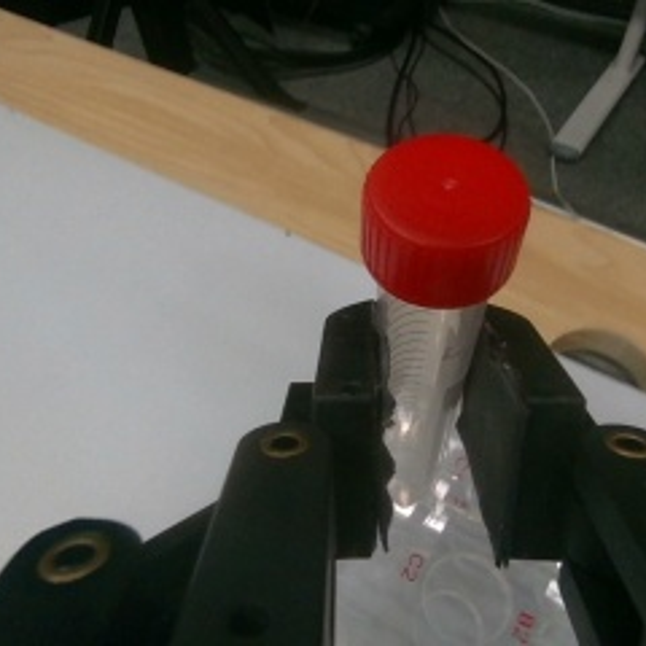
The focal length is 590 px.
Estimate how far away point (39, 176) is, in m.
0.30
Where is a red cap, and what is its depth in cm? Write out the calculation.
Position in the image: (448, 208)
Opposite edges: (440, 308), (450, 136)
Apparent size = √((450 − 440)² + (308 − 136)²) = 172 px
Physical size ≈ 1.8 cm
Depth = focal length × physical size / apparent size = 590 × 1.8 / 172 = 6.2 cm
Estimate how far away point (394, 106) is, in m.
1.40
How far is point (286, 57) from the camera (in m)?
1.42
